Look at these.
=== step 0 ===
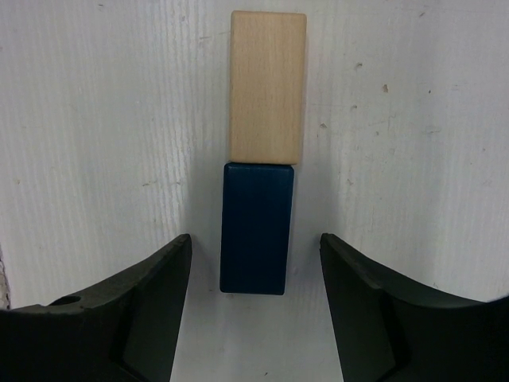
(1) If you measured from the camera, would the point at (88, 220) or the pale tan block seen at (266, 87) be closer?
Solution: Going with the pale tan block seen at (266, 87).
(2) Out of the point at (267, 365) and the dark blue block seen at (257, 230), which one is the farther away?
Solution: The farther one is the point at (267, 365).
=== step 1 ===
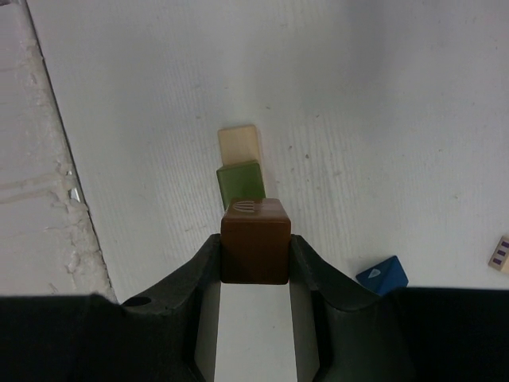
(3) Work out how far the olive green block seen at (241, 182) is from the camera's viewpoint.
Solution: About 212 millimetres.
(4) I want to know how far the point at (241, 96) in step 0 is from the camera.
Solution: Around 127 millimetres.
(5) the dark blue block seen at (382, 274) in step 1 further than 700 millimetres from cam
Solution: No
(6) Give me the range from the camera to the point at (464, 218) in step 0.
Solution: Depth: 150 millimetres.
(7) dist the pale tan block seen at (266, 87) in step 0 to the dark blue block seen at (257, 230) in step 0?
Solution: Somewhere around 60 millimetres.
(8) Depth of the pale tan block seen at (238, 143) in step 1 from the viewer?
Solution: Around 238 millimetres.
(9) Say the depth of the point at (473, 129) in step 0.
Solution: 143 millimetres or so.
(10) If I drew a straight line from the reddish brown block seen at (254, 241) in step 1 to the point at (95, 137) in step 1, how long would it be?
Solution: Looks like 181 millimetres.
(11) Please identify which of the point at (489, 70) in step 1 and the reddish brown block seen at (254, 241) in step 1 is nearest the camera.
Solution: The nearer one is the reddish brown block seen at (254, 241) in step 1.
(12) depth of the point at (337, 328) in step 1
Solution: 60 millimetres, roughly.
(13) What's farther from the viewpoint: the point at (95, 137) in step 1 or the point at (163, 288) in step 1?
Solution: The more distant is the point at (95, 137) in step 1.
